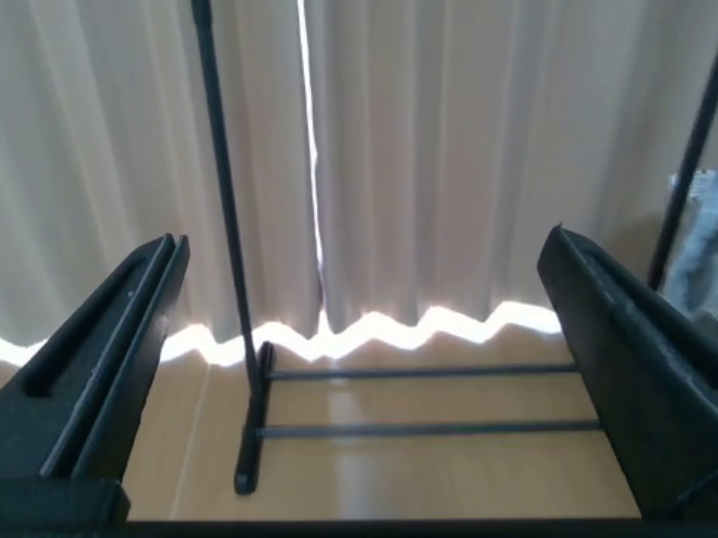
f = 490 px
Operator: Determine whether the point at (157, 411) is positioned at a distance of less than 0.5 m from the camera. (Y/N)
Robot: N
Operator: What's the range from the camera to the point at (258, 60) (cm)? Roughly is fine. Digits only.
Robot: 94
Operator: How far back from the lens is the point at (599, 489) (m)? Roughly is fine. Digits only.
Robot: 0.88
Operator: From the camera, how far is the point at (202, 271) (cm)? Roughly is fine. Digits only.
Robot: 114
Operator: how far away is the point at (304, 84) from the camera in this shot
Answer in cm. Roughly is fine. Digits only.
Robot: 98
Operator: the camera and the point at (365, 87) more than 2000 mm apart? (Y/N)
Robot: N
